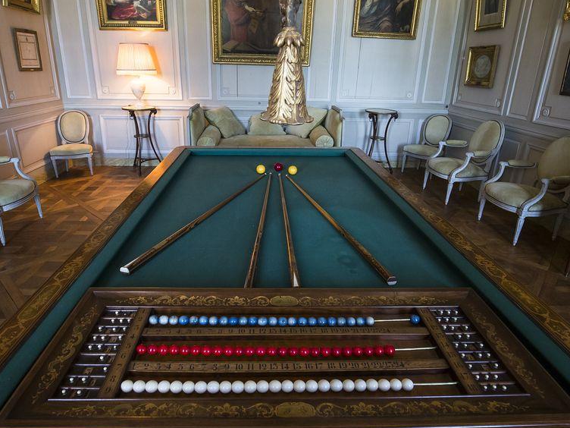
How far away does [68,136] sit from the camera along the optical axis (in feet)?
15.7

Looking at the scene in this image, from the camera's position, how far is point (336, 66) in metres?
5.02

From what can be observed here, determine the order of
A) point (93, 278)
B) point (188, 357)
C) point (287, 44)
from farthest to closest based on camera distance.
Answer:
point (287, 44)
point (93, 278)
point (188, 357)

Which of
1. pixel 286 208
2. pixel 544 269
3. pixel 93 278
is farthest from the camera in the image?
pixel 544 269

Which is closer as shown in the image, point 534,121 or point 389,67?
point 534,121

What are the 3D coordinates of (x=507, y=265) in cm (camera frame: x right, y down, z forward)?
(175, 40, 287)

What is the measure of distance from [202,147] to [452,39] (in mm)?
4133

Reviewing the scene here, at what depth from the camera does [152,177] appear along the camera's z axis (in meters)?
2.06

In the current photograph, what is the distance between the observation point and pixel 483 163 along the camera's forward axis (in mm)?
4183

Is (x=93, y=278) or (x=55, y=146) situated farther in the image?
(x=55, y=146)

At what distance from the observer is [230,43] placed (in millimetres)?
4754

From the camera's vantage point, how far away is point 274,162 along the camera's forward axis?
257 centimetres

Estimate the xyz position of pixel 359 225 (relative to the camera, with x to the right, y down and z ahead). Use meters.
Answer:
(0.33, 0.05, 1.61)

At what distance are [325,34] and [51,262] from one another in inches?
167

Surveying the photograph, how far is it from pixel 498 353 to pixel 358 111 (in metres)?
4.79

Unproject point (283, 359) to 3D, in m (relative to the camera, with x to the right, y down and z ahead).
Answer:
(0.00, 0.35, 0.88)

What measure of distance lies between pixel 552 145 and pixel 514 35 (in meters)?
1.40

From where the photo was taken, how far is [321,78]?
5.05 meters

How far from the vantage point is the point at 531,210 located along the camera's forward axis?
3068 mm

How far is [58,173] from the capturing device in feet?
15.7

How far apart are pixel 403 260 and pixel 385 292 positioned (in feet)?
0.97

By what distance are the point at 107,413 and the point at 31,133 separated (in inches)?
188
